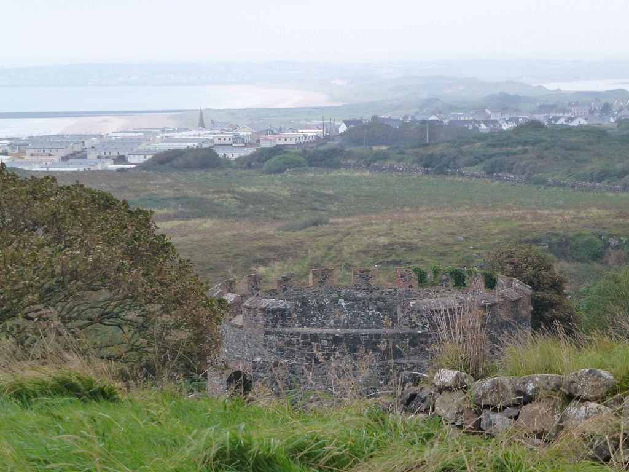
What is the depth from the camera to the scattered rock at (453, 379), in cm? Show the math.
Opposite edges: (434, 375), (474, 381)
Actual span parallel to the image plane: about 27.3 cm
Span in the image = sqrt((474 - 434)^2 + (381 - 375)^2) = 40 px
Focal length: about 1880 px
Distance from the camera = focal length * actual span / span in the image = 1880 * 27.3 / 40 = 1283.1 cm
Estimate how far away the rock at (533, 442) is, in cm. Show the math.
Opposite edges: (520, 439), (543, 444)
Actual span parallel to the image plane: about 17.3 cm
Span in the image = sqrt((543 - 520)^2 + (444 - 439)^2) = 24 px
Distance from the camera = focal length * actual span / span in the image = 1880 * 17.3 / 24 = 1355.2 cm
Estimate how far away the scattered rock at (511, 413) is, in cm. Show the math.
Opposite edges: (502, 412), (519, 412)
Actual span parallel to the image plane: about 11.4 cm
Span in the image = 519 - 502 = 17 px
Distance from the camera = focal length * actual span / span in the image = 1880 * 11.4 / 17 = 1260.7 cm
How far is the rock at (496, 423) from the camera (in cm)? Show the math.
Opposite edges: (480, 422), (513, 422)
Actual span parallel to the image plane: about 21.4 cm
Span in the image = 513 - 480 = 33 px
Distance from the camera = focal length * actual span / span in the image = 1880 * 21.4 / 33 = 1219.2 cm
